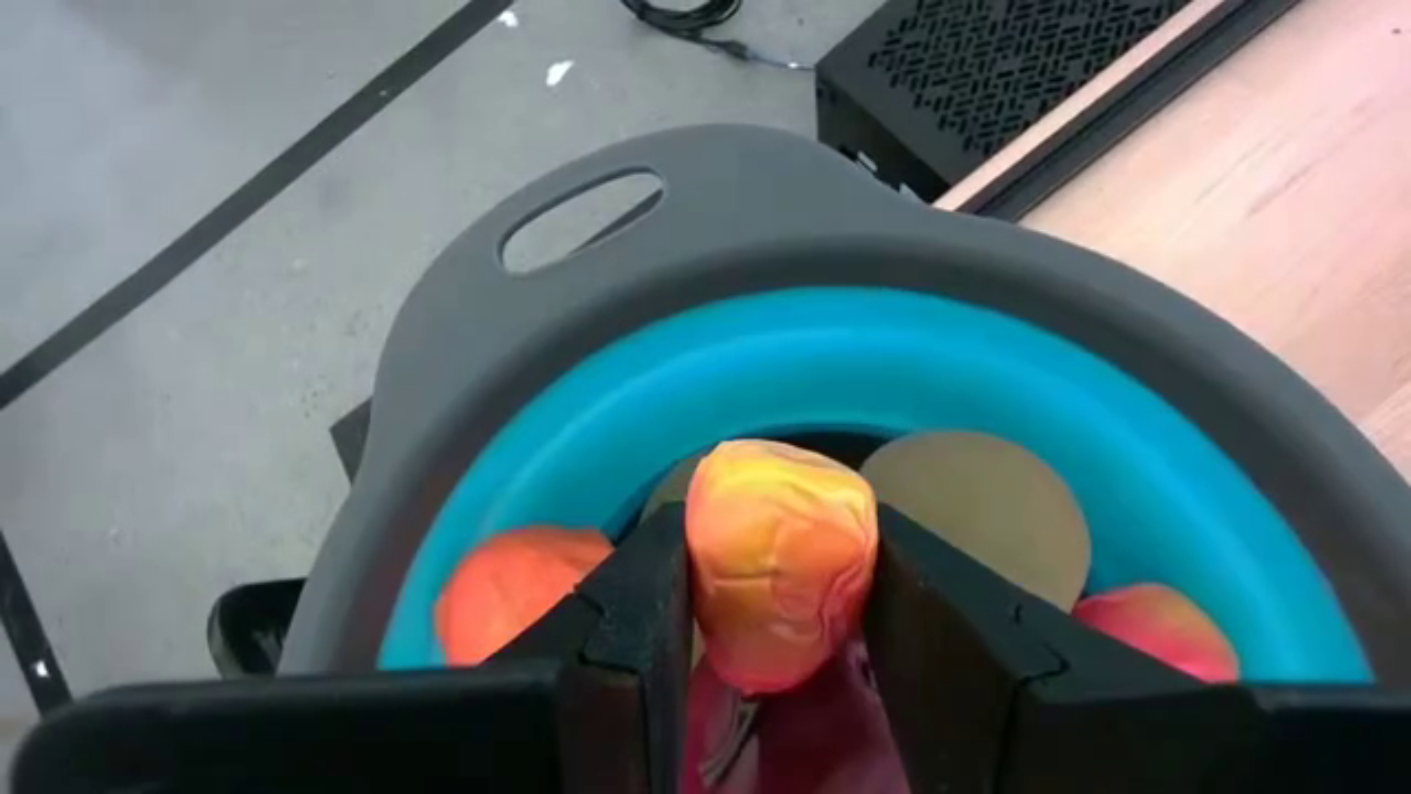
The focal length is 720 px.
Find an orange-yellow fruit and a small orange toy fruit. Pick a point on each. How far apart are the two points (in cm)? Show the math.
Orange-yellow fruit: pixel (532, 563), depth ≈ 13.4 cm
Small orange toy fruit: pixel (1149, 616), depth ≈ 13.4 cm
Offset in the image plane ≈ 11.7 cm
Depth offset = 13.4 - 13.4 = 0.0 cm
Straight-line distance = √(offset in the image plane² + depth offset²) = √(11.7² + 0.0²) = 11.7 cm
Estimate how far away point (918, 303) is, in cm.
13.7
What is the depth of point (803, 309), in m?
0.14
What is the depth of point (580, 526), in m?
0.16
